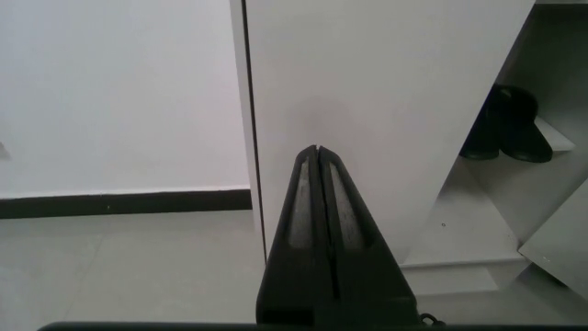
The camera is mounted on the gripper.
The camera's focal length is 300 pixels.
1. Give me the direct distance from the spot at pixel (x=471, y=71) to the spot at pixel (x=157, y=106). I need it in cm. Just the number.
59.8
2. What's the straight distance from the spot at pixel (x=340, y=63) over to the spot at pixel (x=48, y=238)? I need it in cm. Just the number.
92.0
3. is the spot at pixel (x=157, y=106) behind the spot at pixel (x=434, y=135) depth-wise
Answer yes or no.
yes
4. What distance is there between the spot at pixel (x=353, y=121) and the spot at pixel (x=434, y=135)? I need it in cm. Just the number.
11.1
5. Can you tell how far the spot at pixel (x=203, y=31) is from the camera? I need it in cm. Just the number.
56.3
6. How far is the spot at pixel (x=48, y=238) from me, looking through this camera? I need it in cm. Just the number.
80.6
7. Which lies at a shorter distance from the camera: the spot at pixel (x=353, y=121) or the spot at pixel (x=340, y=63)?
spot at pixel (x=340, y=63)
